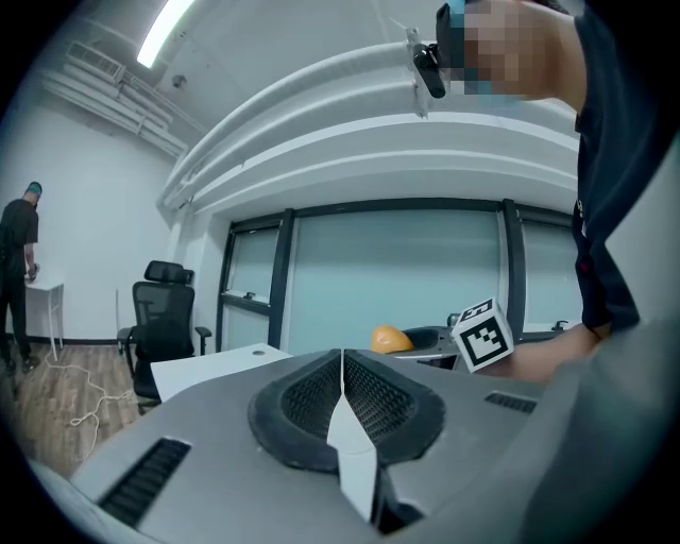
(1) How far into the scene is pixel (401, 225), counting from the camera, in centimeters? Reply in plain English.
Solution: Approximately 107.5 cm.
(2) How far back from the lens is pixel (231, 168), in centimeters? Reply in plain English.
Solution: I'd say 100.8 cm.
(3) depth from camera for pixel (420, 145)
Answer in centimeters. Reply in plain English.
Solution: 72.9 cm, roughly.
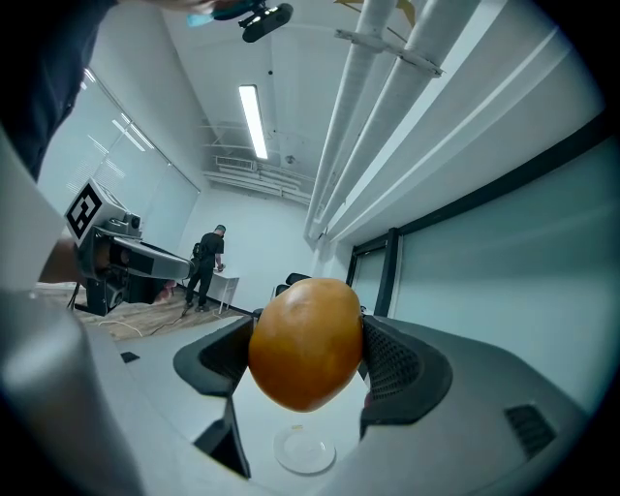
(4) How far into the scene is pixel (415, 205), counting from the camera, in centimeters? Reply in plain English.
Solution: Approximately 84.7 cm.
(5) How far back from the lens is pixel (255, 290), in centimeters? Reply in plain English.
Solution: I'd say 298.5 cm.
(6) depth from camera for pixel (352, 170)
Answer in centimeters. Reply in plain English.
Solution: 100.7 cm, roughly.
